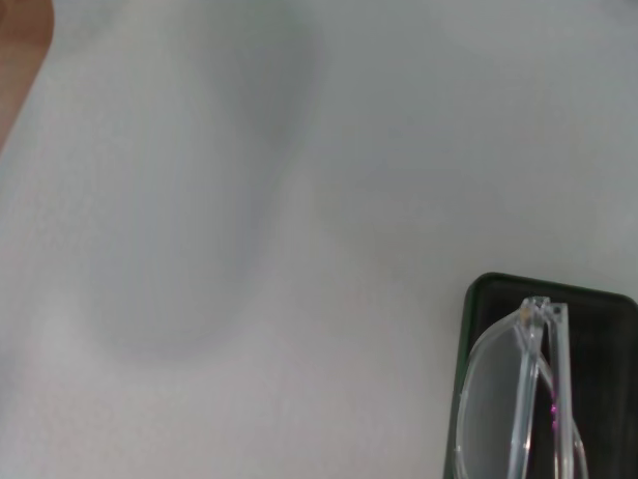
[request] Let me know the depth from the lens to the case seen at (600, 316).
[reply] 24.1 centimeters
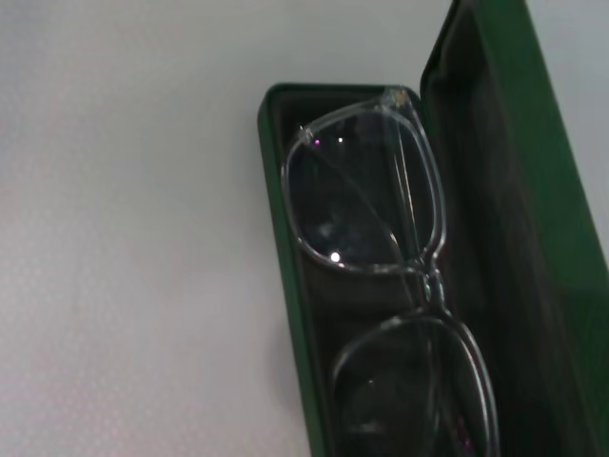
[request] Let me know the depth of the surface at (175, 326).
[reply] 19.2 centimeters
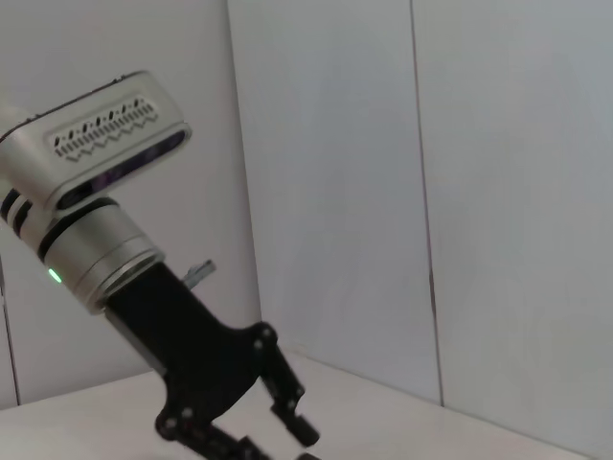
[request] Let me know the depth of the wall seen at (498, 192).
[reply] 54.4 centimeters
